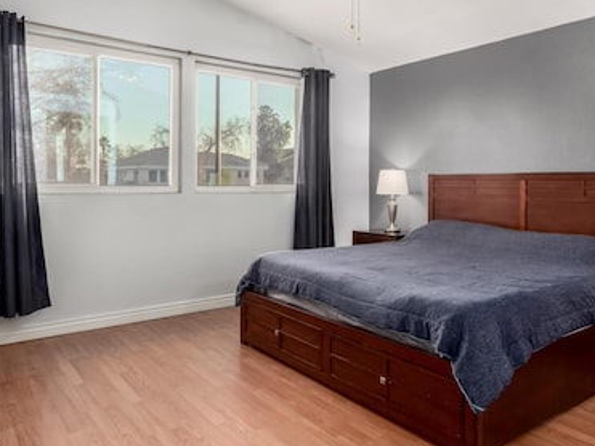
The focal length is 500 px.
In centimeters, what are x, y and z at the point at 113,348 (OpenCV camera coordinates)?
(-126, 85, 364)

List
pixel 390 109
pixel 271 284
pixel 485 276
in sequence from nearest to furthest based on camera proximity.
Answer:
1. pixel 485 276
2. pixel 271 284
3. pixel 390 109

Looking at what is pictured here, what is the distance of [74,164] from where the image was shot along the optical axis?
13.2ft

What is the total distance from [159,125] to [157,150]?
212 mm

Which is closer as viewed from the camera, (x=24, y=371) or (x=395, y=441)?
(x=395, y=441)

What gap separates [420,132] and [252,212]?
184 cm

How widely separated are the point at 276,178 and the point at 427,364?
310cm

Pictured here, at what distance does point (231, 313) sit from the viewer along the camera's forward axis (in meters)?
4.51

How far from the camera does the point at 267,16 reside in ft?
15.2

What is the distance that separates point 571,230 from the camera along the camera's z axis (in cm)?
364

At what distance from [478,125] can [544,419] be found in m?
2.63

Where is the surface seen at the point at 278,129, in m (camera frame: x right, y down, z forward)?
(-0.19, -0.96, 5.04)

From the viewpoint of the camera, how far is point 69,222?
3.96 metres

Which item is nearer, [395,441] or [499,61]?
[395,441]

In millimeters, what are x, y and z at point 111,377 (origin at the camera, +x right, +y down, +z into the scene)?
(-1088, 900, 3132)

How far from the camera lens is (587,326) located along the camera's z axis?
2593 millimetres

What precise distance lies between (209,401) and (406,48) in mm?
3574

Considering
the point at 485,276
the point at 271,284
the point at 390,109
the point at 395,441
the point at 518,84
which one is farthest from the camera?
the point at 390,109

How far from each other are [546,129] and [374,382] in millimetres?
2533

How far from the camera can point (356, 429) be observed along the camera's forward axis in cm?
245

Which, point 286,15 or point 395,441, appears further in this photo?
point 286,15

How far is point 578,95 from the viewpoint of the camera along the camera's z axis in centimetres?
360

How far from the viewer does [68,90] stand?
393 centimetres
